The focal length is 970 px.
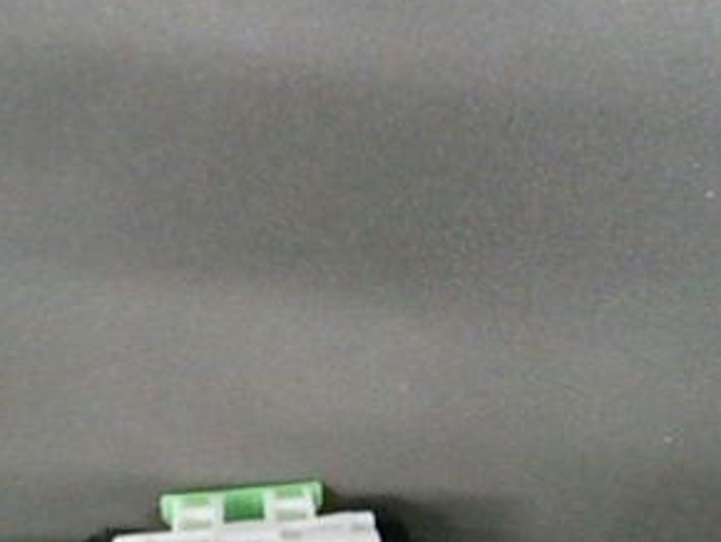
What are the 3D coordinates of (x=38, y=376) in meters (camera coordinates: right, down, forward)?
(-0.046, 0.015, 0.137)

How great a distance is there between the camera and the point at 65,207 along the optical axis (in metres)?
0.129

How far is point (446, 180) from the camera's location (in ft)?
0.433

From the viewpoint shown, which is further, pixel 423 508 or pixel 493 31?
pixel 423 508

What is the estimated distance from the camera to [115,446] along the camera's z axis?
0.142 m

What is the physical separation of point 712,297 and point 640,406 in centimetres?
1.9

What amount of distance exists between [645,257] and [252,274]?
2.18 inches

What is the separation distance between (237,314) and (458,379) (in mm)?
34

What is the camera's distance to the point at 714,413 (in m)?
0.148

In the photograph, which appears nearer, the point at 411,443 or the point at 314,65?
the point at 314,65

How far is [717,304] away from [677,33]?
40 millimetres

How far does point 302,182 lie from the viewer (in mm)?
130

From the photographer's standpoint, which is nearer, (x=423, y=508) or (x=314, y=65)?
(x=314, y=65)

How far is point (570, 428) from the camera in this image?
147mm

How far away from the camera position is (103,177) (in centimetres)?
12.8

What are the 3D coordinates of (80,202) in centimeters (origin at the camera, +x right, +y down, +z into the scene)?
(-3.8, -0.9, 12.9)

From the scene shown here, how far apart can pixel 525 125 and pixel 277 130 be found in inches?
1.31

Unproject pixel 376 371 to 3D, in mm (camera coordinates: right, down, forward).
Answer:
(2, 15, 141)

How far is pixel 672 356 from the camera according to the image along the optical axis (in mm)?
144

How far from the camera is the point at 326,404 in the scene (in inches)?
5.59
